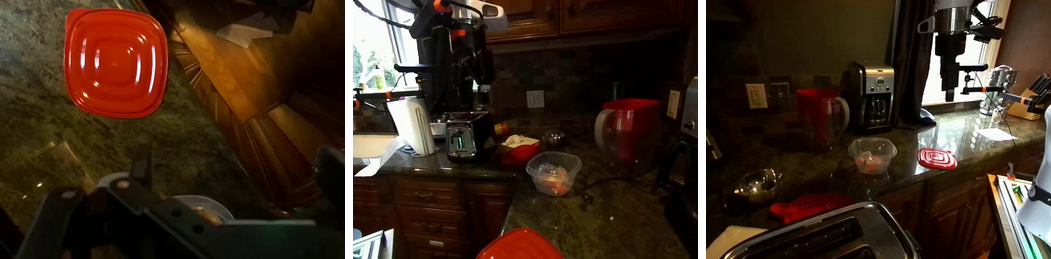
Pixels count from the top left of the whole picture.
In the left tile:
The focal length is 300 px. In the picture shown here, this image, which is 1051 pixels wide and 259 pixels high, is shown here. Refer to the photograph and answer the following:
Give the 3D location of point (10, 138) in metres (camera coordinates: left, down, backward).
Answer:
(0.287, 0.016, -0.540)

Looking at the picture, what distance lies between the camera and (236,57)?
1235 millimetres

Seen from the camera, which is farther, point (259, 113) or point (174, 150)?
point (259, 113)

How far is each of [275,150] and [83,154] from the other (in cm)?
51.8

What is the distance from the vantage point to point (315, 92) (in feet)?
3.35

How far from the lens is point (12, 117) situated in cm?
52.8

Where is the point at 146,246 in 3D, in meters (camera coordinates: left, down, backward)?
(0.008, 0.037, -0.098)

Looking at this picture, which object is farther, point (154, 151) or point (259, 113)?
point (259, 113)

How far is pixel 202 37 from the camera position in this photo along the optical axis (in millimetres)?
1230

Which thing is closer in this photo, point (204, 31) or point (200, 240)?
point (200, 240)

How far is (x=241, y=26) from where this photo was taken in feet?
3.95

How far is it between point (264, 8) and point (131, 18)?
2.955ft

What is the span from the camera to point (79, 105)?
19.31 inches

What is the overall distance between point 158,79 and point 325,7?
100.1 centimetres

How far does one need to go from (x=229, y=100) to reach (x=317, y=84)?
0.34 m

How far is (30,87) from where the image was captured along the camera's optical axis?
508 millimetres

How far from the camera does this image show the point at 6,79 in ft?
1.68
